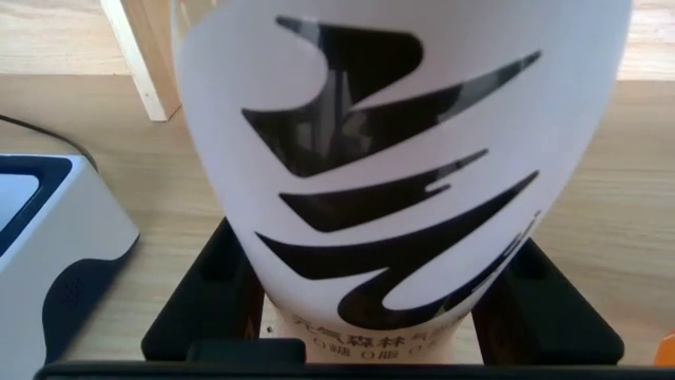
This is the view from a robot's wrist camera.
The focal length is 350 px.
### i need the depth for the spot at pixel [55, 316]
15.9 cm.

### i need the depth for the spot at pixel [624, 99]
32.3 cm.

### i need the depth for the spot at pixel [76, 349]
17.0 cm.

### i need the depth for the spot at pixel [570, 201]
23.3 cm.

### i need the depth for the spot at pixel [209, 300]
7.5 cm.

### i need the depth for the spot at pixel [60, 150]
30.3 cm.

